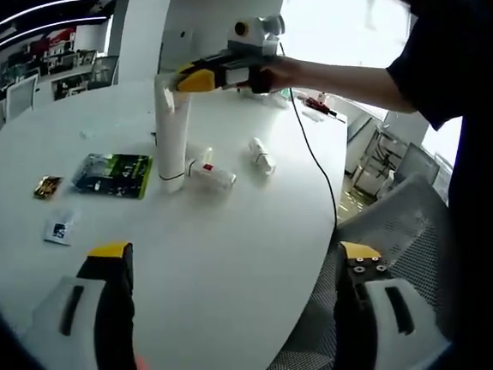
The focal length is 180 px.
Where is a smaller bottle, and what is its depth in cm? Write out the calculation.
Location: (217, 178)
Endpoints: (206, 187), (215, 165)
Apparent span = sqrt((215 - 206)^2 + (187 - 165)^2) = 24 px
Actual span: about 4.2 cm
Distance = focal length * actual span / apparent span = 180 * 4.2 / 24 = 31.5 cm
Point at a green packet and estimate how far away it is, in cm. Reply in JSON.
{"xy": [111, 174], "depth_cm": 27.5}
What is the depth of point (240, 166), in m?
0.392
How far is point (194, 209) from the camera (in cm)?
26.9
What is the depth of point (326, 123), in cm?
96.8
